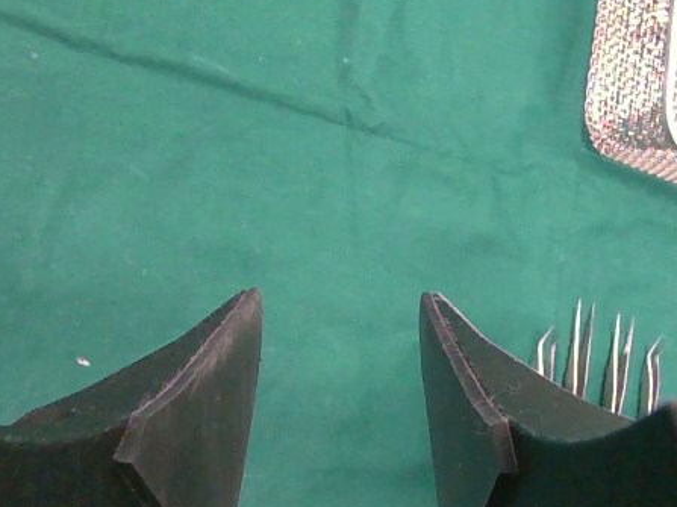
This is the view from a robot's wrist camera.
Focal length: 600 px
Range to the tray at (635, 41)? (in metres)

0.355 m

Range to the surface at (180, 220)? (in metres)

0.271 m

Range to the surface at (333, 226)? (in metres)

0.307 m

